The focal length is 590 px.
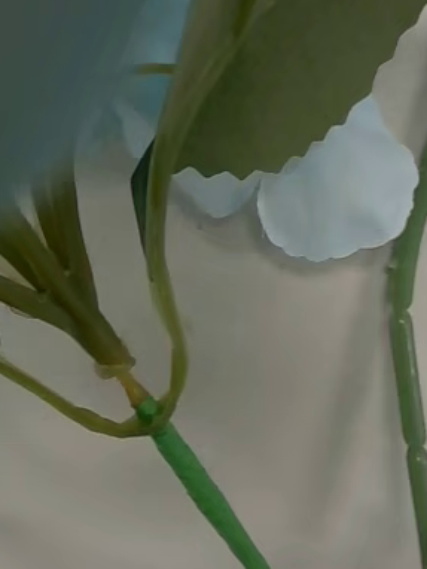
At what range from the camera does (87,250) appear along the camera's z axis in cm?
13.0

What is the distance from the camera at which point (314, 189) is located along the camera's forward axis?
0.420 ft

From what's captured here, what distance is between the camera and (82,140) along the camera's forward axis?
0.119 meters

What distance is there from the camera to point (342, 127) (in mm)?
124

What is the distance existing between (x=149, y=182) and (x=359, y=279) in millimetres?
53

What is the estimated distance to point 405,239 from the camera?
0.439 ft

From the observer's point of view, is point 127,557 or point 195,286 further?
point 127,557

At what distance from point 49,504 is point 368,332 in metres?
0.092

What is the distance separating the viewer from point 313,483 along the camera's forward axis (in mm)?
152

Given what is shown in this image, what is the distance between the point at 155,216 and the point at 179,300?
0.020 meters

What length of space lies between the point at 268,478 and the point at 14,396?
2.66 inches

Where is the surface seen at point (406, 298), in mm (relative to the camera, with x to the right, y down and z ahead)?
(45, 3, 138)

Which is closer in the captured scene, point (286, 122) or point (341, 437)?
point (286, 122)

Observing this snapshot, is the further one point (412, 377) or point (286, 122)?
point (412, 377)

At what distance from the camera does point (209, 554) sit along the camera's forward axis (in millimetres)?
156

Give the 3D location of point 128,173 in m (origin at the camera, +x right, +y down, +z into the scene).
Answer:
(-0.018, -0.024, 0.125)

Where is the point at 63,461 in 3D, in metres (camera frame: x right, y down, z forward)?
(-0.038, 0.045, 0.145)

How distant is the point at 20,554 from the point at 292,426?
8.1 cm

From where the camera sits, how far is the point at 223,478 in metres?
0.150

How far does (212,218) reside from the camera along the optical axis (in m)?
0.130

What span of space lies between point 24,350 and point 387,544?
0.362ft
